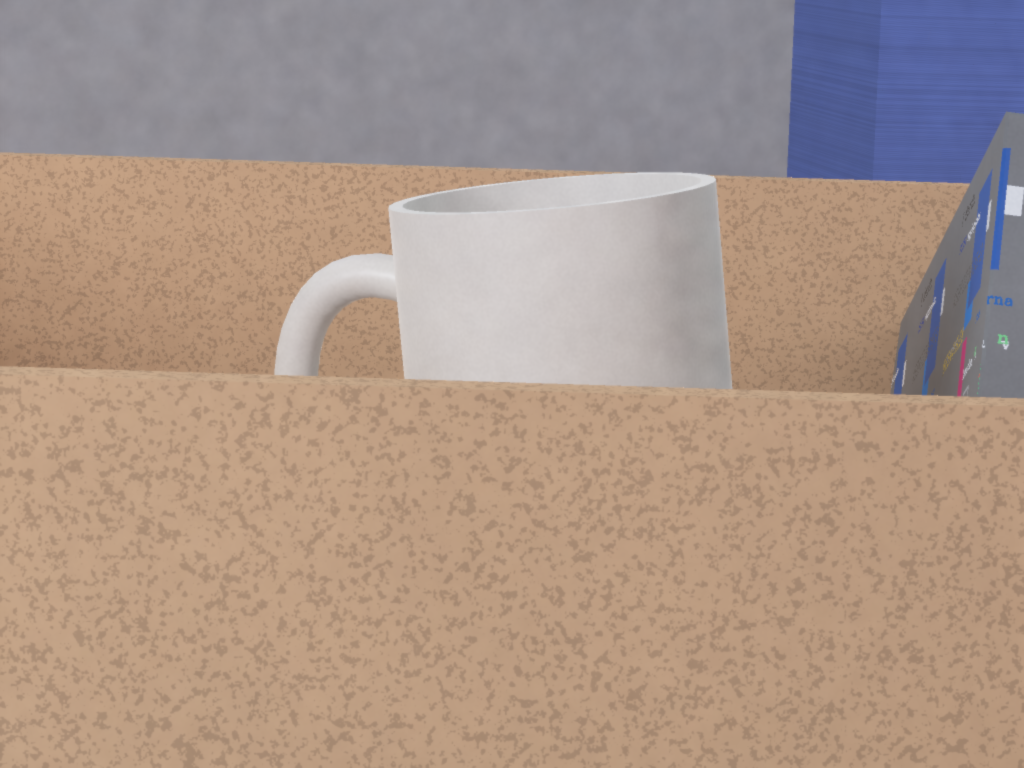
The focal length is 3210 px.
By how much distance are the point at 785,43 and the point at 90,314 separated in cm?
341.5

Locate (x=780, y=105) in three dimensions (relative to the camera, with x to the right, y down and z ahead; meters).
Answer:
(0.356, -0.369, 4.255)

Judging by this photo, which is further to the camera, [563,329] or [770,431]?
[563,329]

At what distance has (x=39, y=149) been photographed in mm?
3858

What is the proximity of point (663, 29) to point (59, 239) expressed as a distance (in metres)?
3.324

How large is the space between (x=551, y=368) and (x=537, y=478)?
0.160 m

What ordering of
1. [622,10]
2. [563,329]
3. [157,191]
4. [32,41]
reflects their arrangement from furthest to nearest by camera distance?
[622,10] → [32,41] → [157,191] → [563,329]

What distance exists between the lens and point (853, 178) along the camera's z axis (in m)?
2.058

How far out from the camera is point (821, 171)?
6.995 feet

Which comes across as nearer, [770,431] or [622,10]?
[770,431]

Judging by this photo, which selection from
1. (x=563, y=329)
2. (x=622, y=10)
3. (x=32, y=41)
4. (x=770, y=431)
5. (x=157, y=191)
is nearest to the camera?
(x=770, y=431)

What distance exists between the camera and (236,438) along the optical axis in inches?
19.62

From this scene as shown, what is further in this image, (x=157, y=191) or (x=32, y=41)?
(x=32, y=41)

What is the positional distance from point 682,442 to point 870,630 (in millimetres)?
42

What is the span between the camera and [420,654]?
0.504 metres

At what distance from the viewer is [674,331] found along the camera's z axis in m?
0.666

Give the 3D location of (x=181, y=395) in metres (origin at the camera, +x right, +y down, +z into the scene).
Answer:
(-0.051, 0.002, 0.497)

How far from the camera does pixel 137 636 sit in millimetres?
503

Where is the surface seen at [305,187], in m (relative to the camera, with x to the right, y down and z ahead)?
(-0.057, -0.054, 0.885)

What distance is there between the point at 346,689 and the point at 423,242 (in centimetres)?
18.1

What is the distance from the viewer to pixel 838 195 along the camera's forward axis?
2.906 feet

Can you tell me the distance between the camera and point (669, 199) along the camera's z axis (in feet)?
2.175

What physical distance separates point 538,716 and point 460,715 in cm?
1.2
